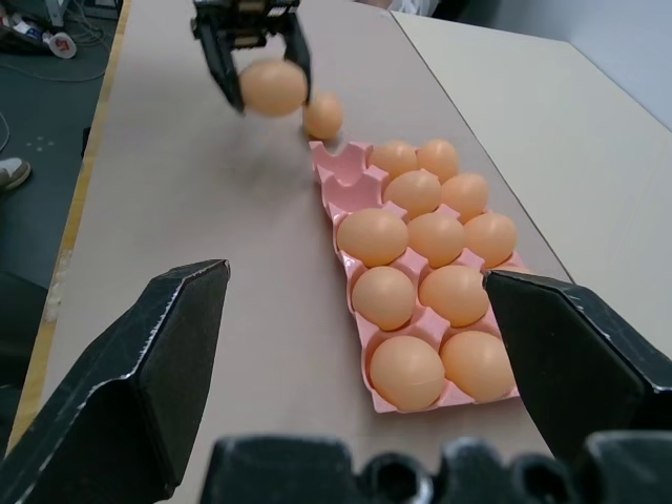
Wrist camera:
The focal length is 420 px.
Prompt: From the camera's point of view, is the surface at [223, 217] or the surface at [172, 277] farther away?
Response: the surface at [223, 217]

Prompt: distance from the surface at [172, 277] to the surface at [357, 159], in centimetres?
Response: 30.1 centimeters

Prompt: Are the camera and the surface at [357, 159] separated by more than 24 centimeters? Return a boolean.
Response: true

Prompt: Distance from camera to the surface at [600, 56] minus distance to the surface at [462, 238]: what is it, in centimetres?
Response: 39.9 centimeters

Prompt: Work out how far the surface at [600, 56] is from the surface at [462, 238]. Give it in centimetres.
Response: 62.5 centimeters

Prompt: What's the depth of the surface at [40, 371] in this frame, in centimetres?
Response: 21.3 centimeters

